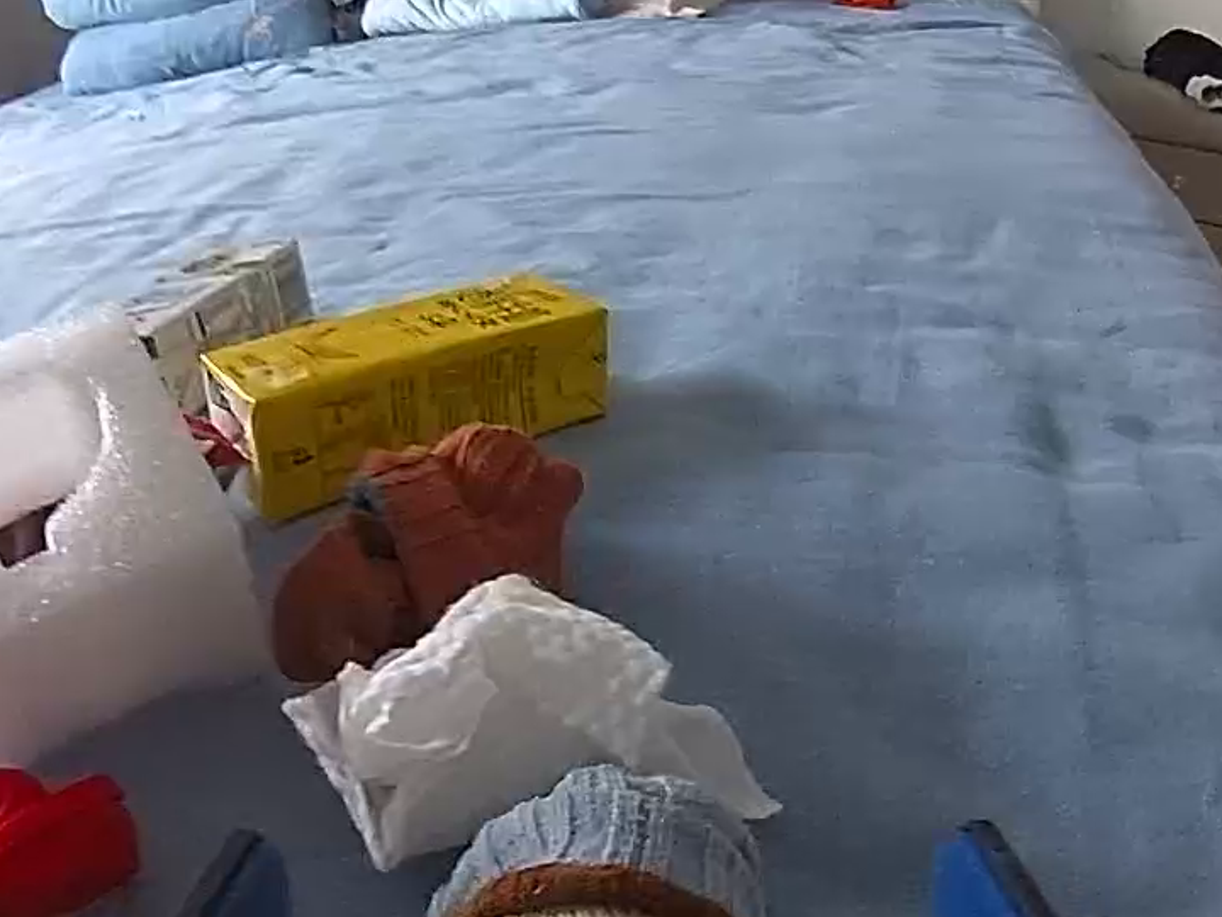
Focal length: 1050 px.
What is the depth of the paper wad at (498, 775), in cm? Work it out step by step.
True size: about 5.7 cm
Opposite edges: (369, 853), (670, 673)
Size in pixels = sqrt((670 - 369)^2 + (853 - 673)^2) = 351 px
Distance from the camera = focal length * true size / size in pixels = 1050 * 5.7 / 351 = 17.1 cm
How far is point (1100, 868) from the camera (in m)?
0.176
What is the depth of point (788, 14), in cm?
131.0
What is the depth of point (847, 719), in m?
0.216
